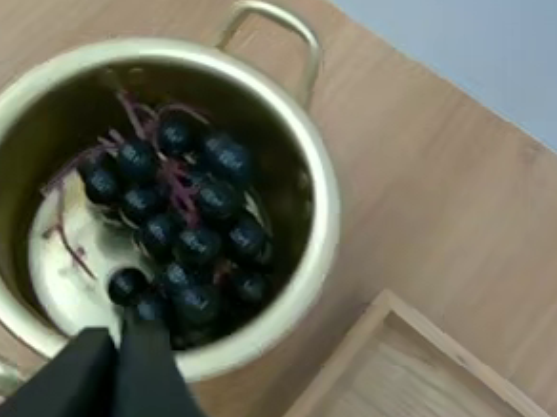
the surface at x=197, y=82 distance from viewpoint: 347 mm
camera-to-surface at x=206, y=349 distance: 290 mm
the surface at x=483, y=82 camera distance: 438 mm
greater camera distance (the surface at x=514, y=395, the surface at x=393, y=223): the surface at x=393, y=223
